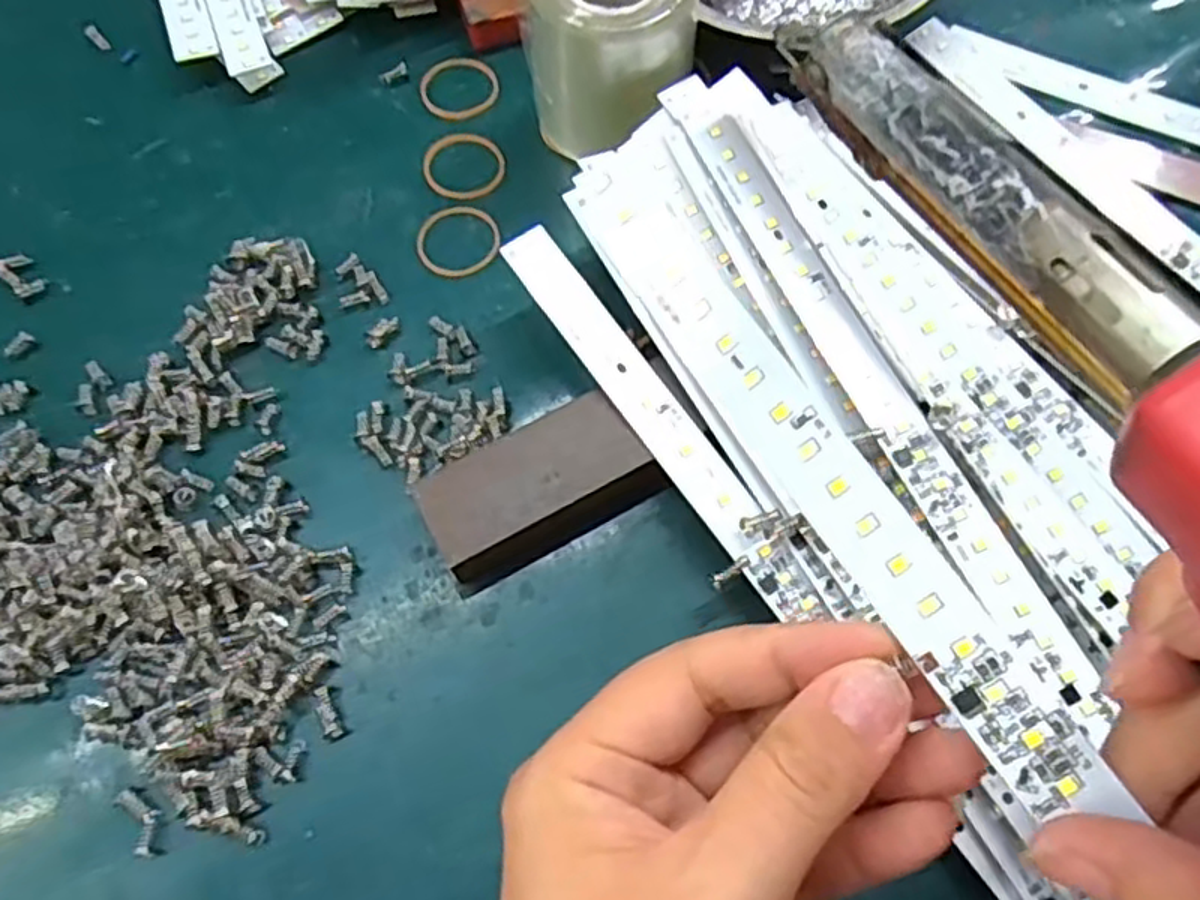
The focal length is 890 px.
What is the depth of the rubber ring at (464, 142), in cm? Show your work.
Opposite edges: (421, 166), (506, 166)
Actual span ≈ 3.4 cm
Apparent span = 506 − 421 = 85 px
Distance = focal length × actual span ÷ apparent span = 890 × 3.4 ÷ 85 = 35.6 cm
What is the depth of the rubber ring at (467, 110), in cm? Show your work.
Opposite edges: (418, 89), (500, 89)
Actual span ≈ 3.4 cm
Apparent span = 500 − 418 = 82 px
Distance = focal length × actual span ÷ apparent span = 890 × 3.4 ÷ 82 = 36.9 cm
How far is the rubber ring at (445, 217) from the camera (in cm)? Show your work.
Opposite edges: (415, 243), (501, 243)
Actual span ≈ 3.4 cm
Apparent span = 501 − 415 = 86 px
Distance = focal length × actual span ÷ apparent span = 890 × 3.4 ÷ 86 = 35.2 cm
